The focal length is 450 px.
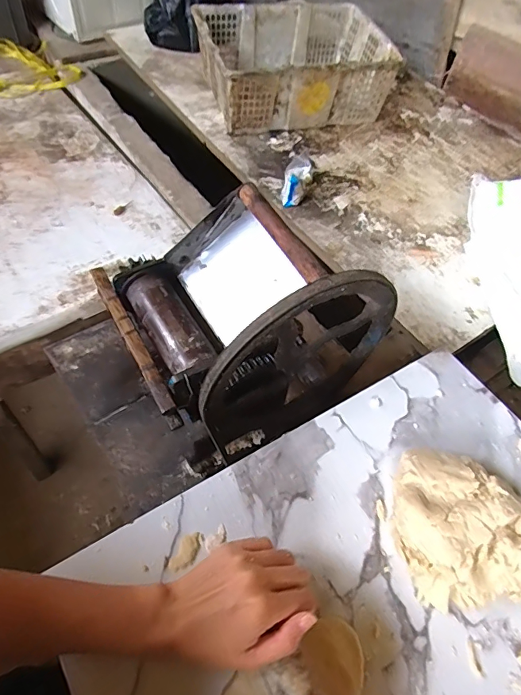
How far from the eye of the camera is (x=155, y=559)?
15.38 inches

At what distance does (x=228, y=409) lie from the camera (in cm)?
51.9

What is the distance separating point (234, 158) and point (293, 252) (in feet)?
2.388

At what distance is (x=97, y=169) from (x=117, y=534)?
0.963m

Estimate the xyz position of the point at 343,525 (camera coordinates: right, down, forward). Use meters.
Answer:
(0.077, 0.167, 0.417)

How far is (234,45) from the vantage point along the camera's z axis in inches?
50.51

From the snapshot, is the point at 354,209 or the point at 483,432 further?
the point at 354,209

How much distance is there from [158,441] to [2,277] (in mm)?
476

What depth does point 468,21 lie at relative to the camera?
128.4 centimetres

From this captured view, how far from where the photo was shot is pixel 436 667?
35.8 centimetres

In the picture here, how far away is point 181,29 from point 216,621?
1.546m

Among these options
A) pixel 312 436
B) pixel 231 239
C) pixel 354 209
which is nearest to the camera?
pixel 312 436

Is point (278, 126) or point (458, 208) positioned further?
point (278, 126)

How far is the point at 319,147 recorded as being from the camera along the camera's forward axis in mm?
1166

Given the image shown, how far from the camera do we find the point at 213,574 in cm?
33.0

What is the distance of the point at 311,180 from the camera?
1054 mm

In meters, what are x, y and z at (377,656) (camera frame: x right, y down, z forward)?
(0.094, 0.249, 0.357)

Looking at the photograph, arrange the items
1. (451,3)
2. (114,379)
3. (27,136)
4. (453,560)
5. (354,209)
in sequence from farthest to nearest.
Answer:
(451,3), (27,136), (354,209), (114,379), (453,560)

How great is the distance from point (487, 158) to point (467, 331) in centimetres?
62.4

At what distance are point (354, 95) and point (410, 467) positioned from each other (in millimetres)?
1076

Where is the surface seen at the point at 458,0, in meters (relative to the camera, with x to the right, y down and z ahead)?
(0.549, -0.959, 1.257)

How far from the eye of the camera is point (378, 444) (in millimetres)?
472

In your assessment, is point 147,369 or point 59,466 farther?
point 59,466
